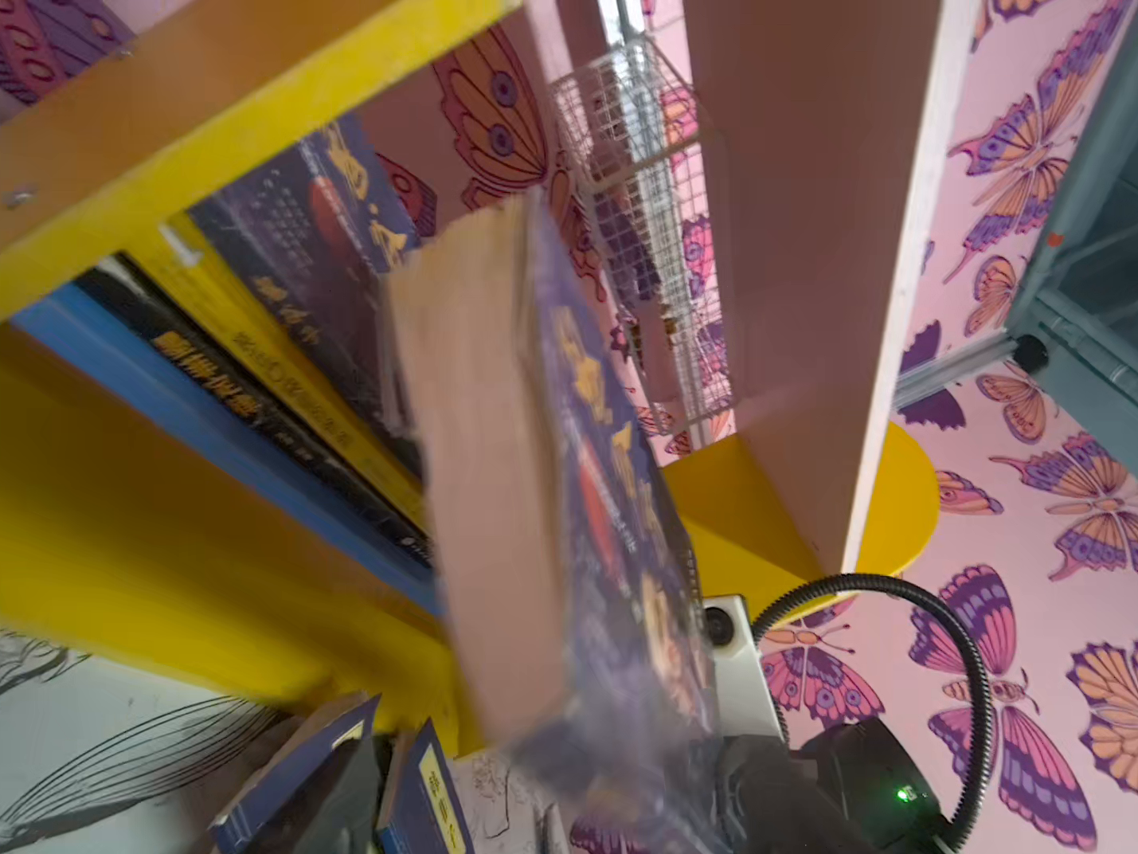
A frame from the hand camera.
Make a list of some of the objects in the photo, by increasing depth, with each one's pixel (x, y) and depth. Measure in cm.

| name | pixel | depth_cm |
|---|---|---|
| black book | [121, 287] | 15.5 |
| yellow book | [176, 255] | 15.7 |
| yellow shelf | [745, 542] | 54.8 |

